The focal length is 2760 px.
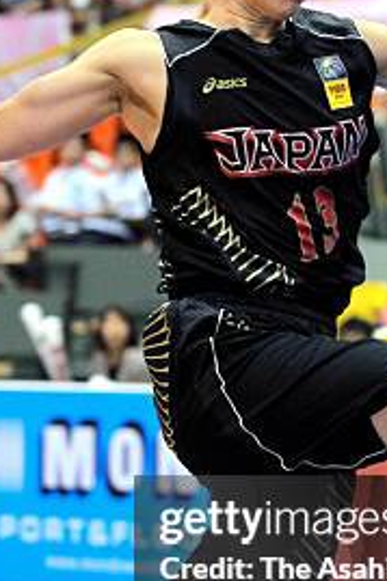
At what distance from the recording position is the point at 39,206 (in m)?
17.6

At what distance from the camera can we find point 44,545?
544 inches

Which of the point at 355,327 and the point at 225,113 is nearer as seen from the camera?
the point at 225,113

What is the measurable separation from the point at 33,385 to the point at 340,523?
325 inches

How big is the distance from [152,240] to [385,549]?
166 inches

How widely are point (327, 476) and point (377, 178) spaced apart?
11771 mm

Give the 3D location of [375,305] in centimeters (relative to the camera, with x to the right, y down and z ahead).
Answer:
(103, 9, 1570)

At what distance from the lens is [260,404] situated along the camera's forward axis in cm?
519

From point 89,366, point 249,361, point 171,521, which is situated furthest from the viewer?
point 89,366

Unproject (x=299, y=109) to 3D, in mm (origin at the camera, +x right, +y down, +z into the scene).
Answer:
(206, -353, 5380)

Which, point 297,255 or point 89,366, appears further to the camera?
point 89,366

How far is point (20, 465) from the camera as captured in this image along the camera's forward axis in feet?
45.3

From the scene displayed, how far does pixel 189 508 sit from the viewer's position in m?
12.6

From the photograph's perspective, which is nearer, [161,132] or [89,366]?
[161,132]

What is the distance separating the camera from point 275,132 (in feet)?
17.5

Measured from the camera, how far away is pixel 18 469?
1383 cm

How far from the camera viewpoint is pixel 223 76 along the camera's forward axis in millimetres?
5379

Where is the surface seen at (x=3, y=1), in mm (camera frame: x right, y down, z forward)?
(-1594, -2427, 23211)

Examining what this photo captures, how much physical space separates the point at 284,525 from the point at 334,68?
0.91 meters

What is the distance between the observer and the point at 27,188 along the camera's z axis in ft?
62.0

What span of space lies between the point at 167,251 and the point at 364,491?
719 cm

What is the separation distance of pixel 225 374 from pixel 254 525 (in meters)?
0.40

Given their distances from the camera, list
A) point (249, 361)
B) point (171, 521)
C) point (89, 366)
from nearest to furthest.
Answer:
point (249, 361), point (171, 521), point (89, 366)
